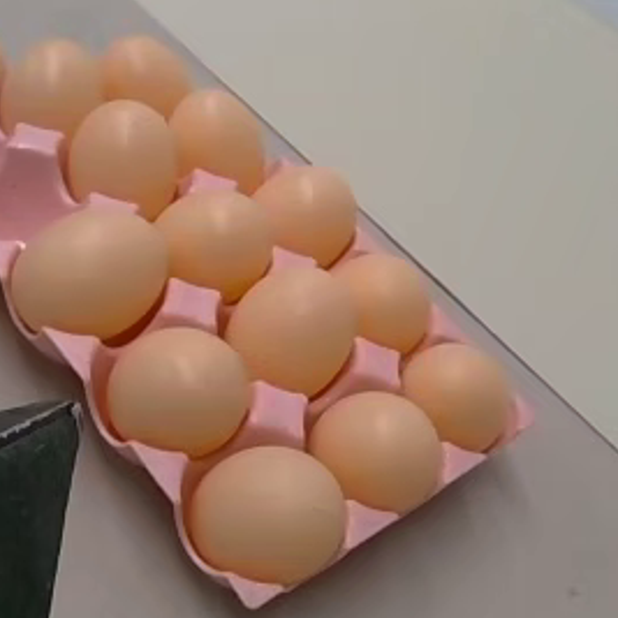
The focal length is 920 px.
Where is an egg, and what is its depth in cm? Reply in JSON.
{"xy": [269, 515], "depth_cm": 24.1}
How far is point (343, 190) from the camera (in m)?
0.343
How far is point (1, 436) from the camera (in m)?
0.080
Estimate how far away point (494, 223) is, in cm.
45.6
